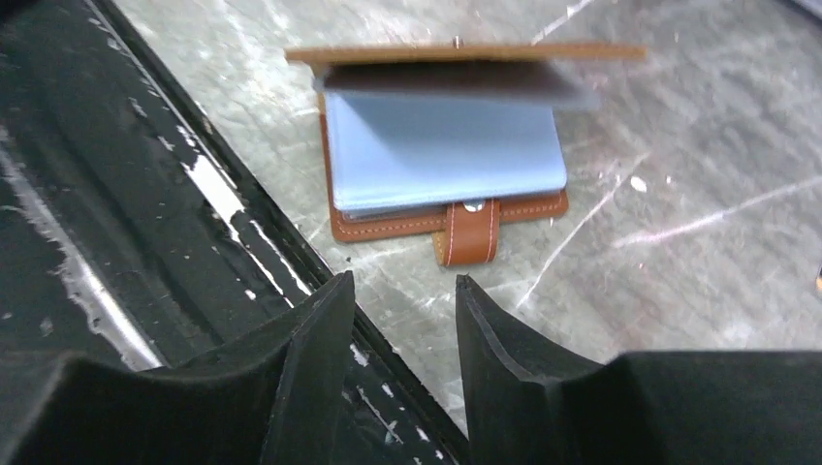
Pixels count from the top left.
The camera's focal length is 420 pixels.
The axial distance from the jaws to the tan-brown leather folding card holder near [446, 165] is 5cm.
